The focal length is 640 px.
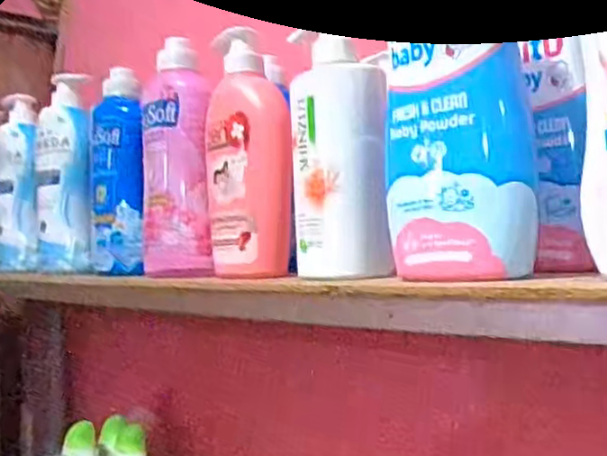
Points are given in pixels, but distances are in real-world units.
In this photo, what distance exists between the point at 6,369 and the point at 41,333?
0.095m

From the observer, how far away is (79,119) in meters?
0.808

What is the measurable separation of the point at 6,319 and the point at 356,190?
93.0 cm

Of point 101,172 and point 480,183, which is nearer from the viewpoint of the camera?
point 480,183

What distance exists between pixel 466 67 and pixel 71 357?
3.700 feet

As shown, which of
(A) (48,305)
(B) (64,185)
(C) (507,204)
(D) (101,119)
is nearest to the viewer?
(C) (507,204)

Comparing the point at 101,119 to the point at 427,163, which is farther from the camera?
the point at 101,119

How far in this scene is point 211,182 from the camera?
56.0 cm

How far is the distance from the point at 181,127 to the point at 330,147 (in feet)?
0.661

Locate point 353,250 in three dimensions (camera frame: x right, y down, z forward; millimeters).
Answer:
(36, 16, 452)

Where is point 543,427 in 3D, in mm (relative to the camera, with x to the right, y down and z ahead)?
(220, 182, 581)

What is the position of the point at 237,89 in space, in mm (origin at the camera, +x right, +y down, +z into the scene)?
(-56, -118, 542)

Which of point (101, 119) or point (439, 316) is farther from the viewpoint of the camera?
point (101, 119)

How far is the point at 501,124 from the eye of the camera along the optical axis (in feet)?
1.214

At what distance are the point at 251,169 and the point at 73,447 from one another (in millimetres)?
519

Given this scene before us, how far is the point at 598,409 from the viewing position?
1.765ft

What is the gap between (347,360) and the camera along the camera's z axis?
0.758 metres

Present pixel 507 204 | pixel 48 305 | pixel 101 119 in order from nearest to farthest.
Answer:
pixel 507 204
pixel 101 119
pixel 48 305

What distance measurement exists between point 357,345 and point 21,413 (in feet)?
2.504

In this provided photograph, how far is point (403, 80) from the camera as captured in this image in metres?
0.390

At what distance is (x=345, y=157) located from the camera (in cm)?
45.0

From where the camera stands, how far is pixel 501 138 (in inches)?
14.56

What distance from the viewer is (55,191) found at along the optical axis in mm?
806
